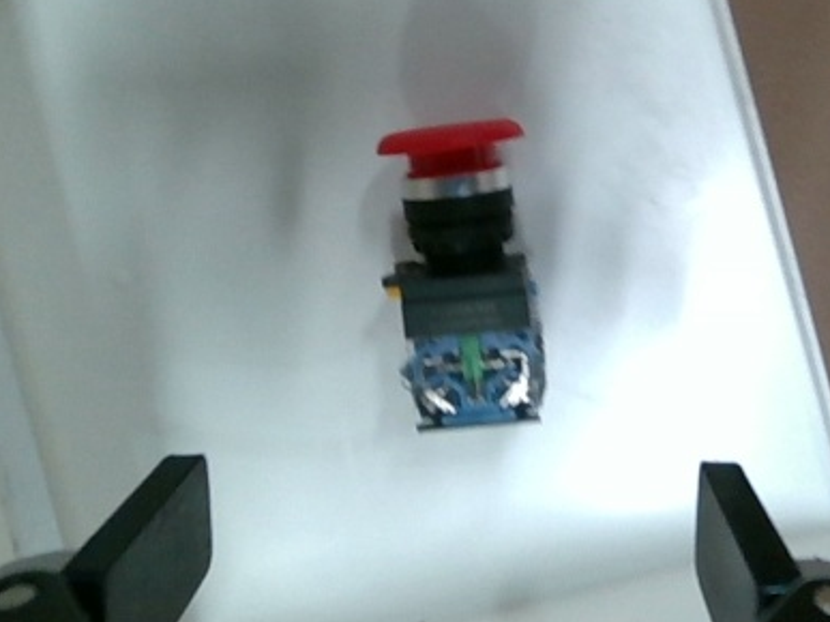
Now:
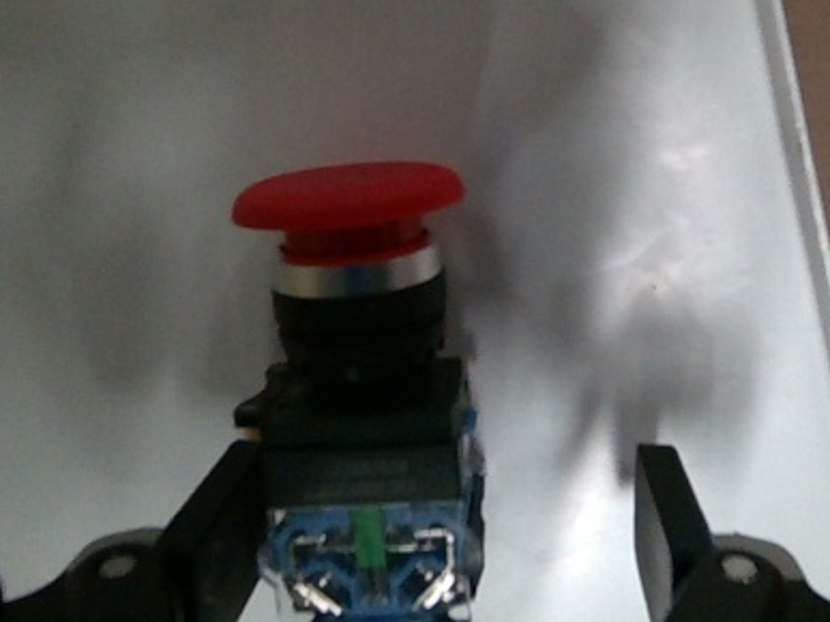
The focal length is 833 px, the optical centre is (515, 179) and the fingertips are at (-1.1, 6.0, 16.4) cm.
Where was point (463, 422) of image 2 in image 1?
[529, 287]
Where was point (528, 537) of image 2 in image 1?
[575, 378]
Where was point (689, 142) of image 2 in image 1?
[674, 102]
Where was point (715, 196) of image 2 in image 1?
[692, 137]
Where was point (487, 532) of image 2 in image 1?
[548, 368]
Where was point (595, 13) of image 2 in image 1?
[603, 17]
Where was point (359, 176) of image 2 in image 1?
[454, 126]
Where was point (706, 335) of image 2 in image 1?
[690, 235]
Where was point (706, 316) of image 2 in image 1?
[690, 219]
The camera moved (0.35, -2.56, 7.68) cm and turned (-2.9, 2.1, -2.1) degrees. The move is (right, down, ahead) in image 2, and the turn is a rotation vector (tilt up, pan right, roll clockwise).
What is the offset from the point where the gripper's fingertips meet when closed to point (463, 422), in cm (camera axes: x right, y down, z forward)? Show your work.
In image 1: (529, 287)
Lens distortion: small
Without the rotation = (529, 287) rotated by (2.9, -2.1, 2.1) degrees = (495, 244)
Parallax in y = 244 - 422 = -178 px
Pixels from centre = 244 - 179 = 65 px
Depth = (focal length * move down - pixels from centre * move ahead) / parallax = (833 * (-2.56) - 65 * 7.68) / (-178) = (-2132.48 - 499.2) / (-178) = -2631.68 / (-178) = 14.8 cm
Right of the camera = (x - centre x) * depth / focal length = (463 - 515) * 14.8 / 833 = -0.9 cm
Down from the camera = (y - centre y) * depth / focal length = (422 - 179) * 14.8 / 833 = 4.3 cm
Offset = (right, down, depth) - fingertips = (-0.9, 4.3, 14.8) - (-1.1, 6.0, 16.4) = (0.2, -1.7, -1.6) cm
If I closed now, would that point be between the fingertips? no
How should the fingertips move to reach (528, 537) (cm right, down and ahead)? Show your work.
In image 1: (575, 378)
Lens distortion: small
Without the rotation = (575, 378) rotated by (2.9, -2.1, 2.1) degrees = (537, 335)
Parallax in y = 335 - 537 = -202 px
Pixels from centre = 335 - 179 = 156 px
Depth = (focal length * move down - pixels from centre * move ahead) / parallax = (833 * (-2.56) - 156 * 7.68) / (-202) = (-2132.48 - 1198.08) / (-202) = -3330.56 / (-202) = 16.5 cm
Right of the camera = (x - centre x) * depth / focal length = (528 - 515) * 16.5 / 833 = 0.3 cm
Down from the camera = (y - centre y) * depth / focal length = (537 - 179) * 16.5 / 833 = 7.1 cm
Offset = (right, down, depth) - fingertips = (0.3, 7.1, 16.5) - (-1.1, 6.0, 16.4) = (1.4, 1.1, 0.1) cm
If I closed now, would that point be between the fingertips? maybe
